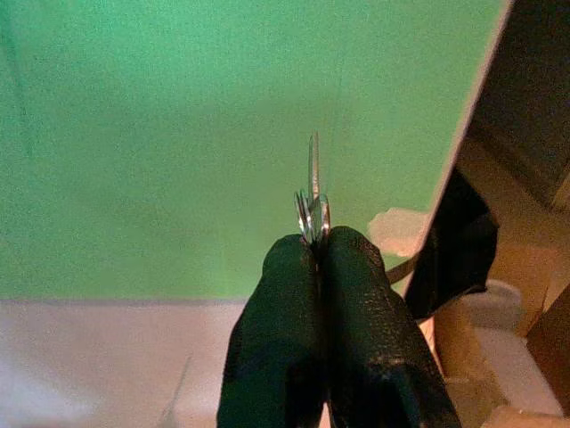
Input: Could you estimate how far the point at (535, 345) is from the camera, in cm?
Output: 85.3 centimetres
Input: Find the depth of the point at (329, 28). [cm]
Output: 15.7 centimetres
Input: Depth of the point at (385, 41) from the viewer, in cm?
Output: 15.9 centimetres
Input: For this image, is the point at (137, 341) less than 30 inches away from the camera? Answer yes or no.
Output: yes
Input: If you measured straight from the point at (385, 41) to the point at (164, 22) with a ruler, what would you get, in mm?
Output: 98 millimetres
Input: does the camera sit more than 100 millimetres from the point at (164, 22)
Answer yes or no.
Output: yes
